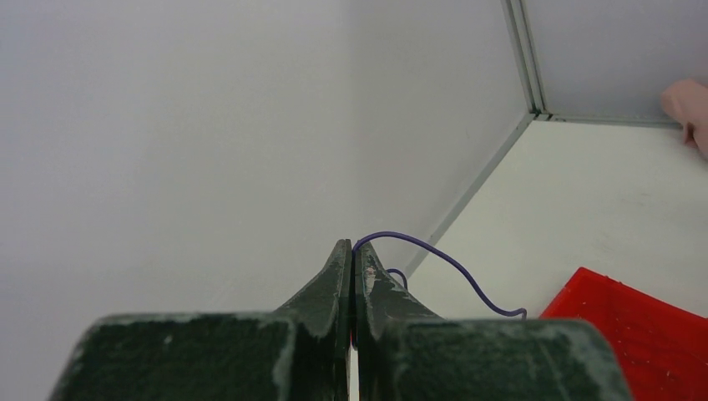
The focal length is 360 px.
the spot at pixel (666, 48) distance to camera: 0.583 m.
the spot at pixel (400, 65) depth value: 0.570 m.
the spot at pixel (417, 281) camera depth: 0.629 m.
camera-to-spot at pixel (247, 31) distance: 0.424 m.
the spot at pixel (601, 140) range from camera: 0.643 m.
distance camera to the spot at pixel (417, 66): 0.591 m.
